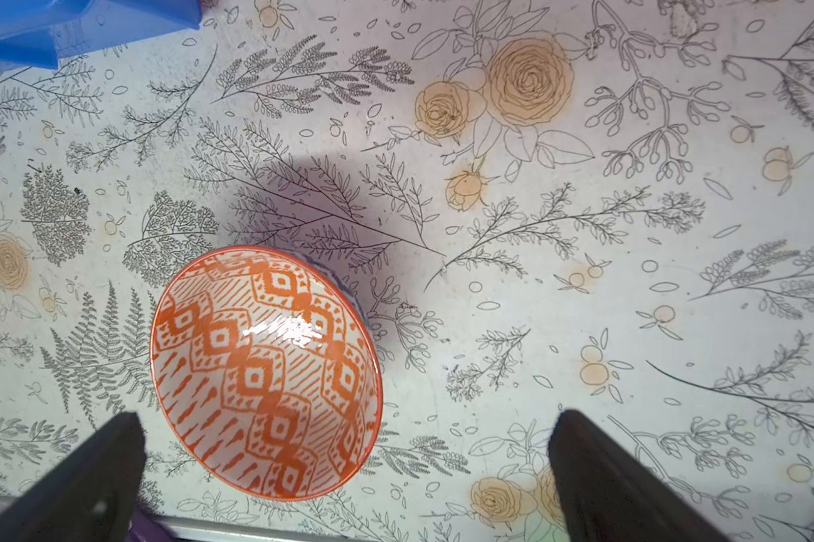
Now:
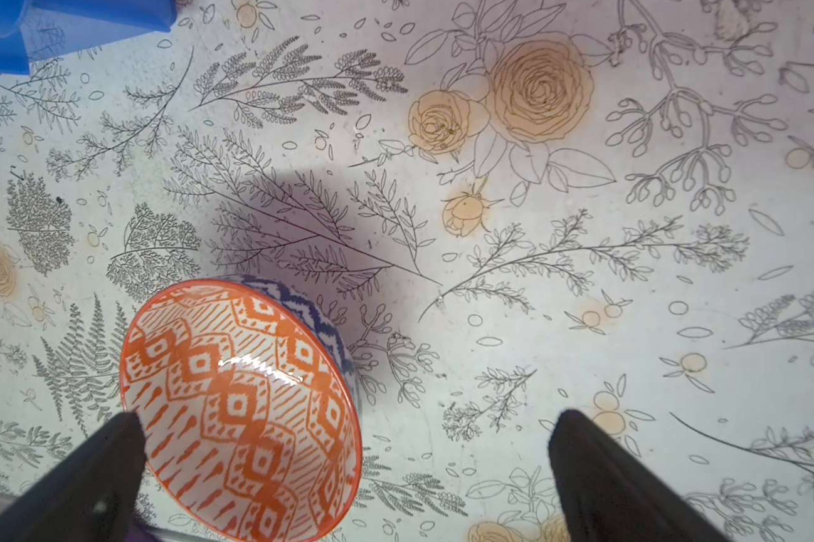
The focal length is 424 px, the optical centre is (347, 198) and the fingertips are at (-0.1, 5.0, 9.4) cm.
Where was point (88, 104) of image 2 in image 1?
[111, 99]
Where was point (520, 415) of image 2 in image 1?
[516, 373]
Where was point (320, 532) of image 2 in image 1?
[342, 479]
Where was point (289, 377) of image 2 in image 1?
[304, 349]
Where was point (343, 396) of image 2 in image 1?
[358, 360]
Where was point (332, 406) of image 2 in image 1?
[346, 371]
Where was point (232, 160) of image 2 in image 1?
[252, 148]
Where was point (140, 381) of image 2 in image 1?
[167, 350]
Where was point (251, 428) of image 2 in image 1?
[268, 398]
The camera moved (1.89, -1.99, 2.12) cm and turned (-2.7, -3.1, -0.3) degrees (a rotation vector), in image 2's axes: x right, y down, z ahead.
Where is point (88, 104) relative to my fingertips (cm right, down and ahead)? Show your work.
Same point in image 1: (111, 99)
Lens distortion: small
With the camera's turn undone = (111, 99) rotated by (2.7, 3.1, 0.3) degrees = (138, 80)
Disparity in x = 138 - 88 = 50 px
Pixels from centre = 138 - 347 = -209 px
Depth = (focal length × move right - pixels from centre × move ahead) / disparity = (424 × 1.89 - (-209) × 2.12) / 50 = (801.36 - (-443.08)) / 50 = 1244.44 / 50 = 24.9 cm
Right of the camera ≈ -15.3 cm
Down from the camera ≈ -5.1 cm
From the fingertips = (right, down, depth) - fingertips = (-15.3, -5.1, 24.9) - (-0.1, 5.0, 9.4) = (-15.2, -10.1, 15.5) cm
Between the fingers? no
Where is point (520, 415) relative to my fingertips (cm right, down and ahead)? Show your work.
Same point in image 1: (516, 373)
Lens distortion: small
With the camera's turn undone = (516, 373) rotated by (2.7, 3.1, 0.3) degrees = (539, 355)
Disparity in y = 355 - 415 = -60 px
Pixels from centre = 355 - 198 = 157 px
Depth = (focal length × move down - pixels from centre × move ahead) / disparity = (424 × (-1.99) - 157 × 2.12) / (-60) = (-843.76 - 332.84) / (-60) = -1176.6 / (-60) = 19.6 cm
Right of the camera ≈ 8.0 cm
Down from the camera ≈ 9.5 cm
From the fingertips = (right, down, depth) - fingertips = (8.0, 9.5, 19.6) - (-0.1, 5.0, 9.4) = (8.1, 4.5, 10.2) cm
Between the fingers? no
